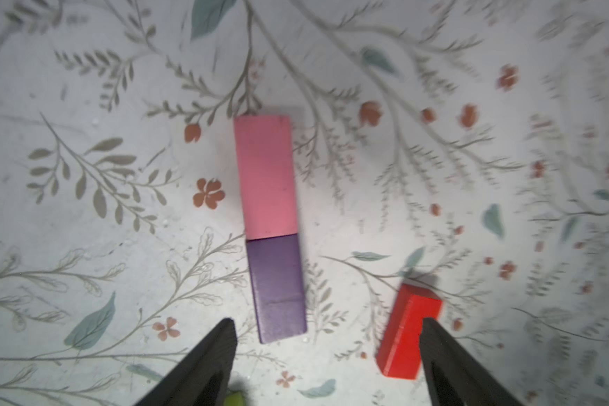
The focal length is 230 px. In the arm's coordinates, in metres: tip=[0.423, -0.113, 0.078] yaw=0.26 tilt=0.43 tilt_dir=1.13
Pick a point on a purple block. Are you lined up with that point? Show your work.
Purple block: at (277, 288)
Going straight down, the gripper lands at: (305, 278)
Offset right in the image: about -0.015 m
Offset up in the image: about -0.003 m
Image right, in the arm's axes = (cos(yaw), sin(yaw)) = (cos(0.26), sin(0.26)) = (0.966, 0.257)
Image up, in the arm's axes = (-sin(yaw), cos(yaw)) = (-0.257, 0.966)
Move = offset right * image right + offset up * image up = -0.015 * (0.966, 0.257) + (-0.003) * (-0.257, 0.966) = (-0.014, -0.007) m
Target = tip + move = (0.423, -0.113) + (-0.014, -0.007) = (0.409, -0.120) m
Distance to move = sqrt((-0.014)^2 + (-0.007)^2) = 0.016 m
Lined up (within 0.02 m)? 0.016 < 0.02, so yes
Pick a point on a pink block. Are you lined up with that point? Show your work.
Pink block: at (264, 176)
Going straight down, the gripper lands at: (305, 278)
Offset right in the image: about -0.020 m
Offset up in the image: about 0.056 m
Image right, in the arm's axes = (cos(yaw), sin(yaw)) = (cos(0.26), sin(0.26)) = (0.966, 0.257)
Image up, in the arm's axes = (-sin(yaw), cos(yaw)) = (-0.257, 0.966)
Move = offset right * image right + offset up * image up = -0.020 * (0.966, 0.257) + 0.056 * (-0.257, 0.966) = (-0.034, 0.049) m
Target = tip + move = (0.423, -0.113) + (-0.034, 0.049) = (0.389, -0.064) m
Distance to move = sqrt((-0.034)^2 + 0.049^2) = 0.060 m
Lined up (within 0.02 m)? 0.060 >= 0.02, so no
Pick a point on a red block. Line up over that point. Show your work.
Red block: at (405, 331)
Going straight down, the gripper lands at: (305, 278)
Offset right in the image: about 0.069 m
Offset up in the image: about -0.046 m
Image right, in the arm's axes = (cos(yaw), sin(yaw)) = (cos(0.26), sin(0.26)) = (0.966, 0.257)
Image up, in the arm's axes = (-sin(yaw), cos(yaw)) = (-0.257, 0.966)
Move = offset right * image right + offset up * image up = 0.069 * (0.966, 0.257) + (-0.046) * (-0.257, 0.966) = (0.078, -0.027) m
Target = tip + move = (0.423, -0.113) + (0.078, -0.027) = (0.501, -0.140) m
Distance to move = sqrt(0.078^2 + (-0.027)^2) = 0.083 m
Lined up before the move (within 0.02 m)? 0.083 >= 0.02, so no
